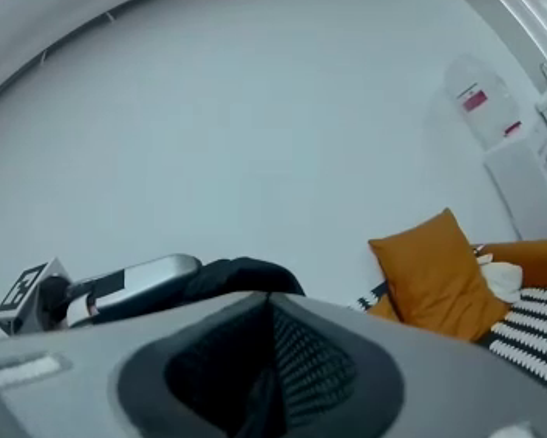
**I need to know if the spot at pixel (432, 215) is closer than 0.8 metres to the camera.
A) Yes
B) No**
B) No

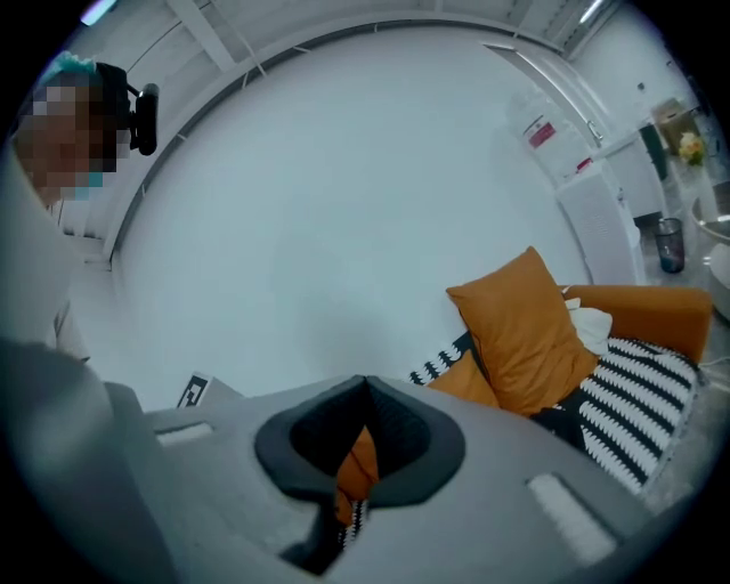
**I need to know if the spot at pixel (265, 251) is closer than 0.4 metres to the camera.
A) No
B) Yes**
A) No

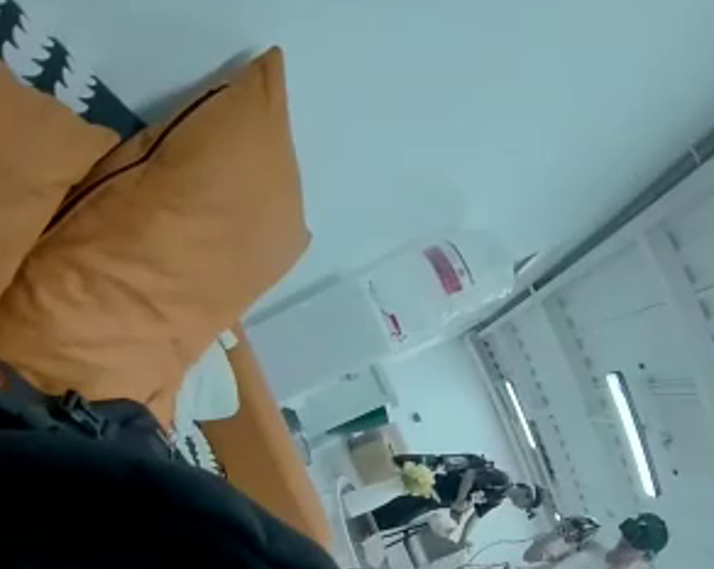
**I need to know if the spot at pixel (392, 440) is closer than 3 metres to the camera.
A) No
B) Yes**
A) No

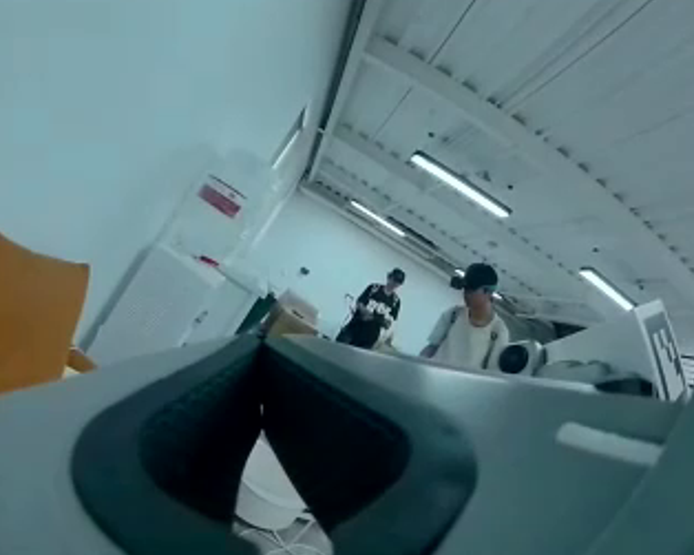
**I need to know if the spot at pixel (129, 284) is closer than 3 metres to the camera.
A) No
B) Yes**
B) Yes

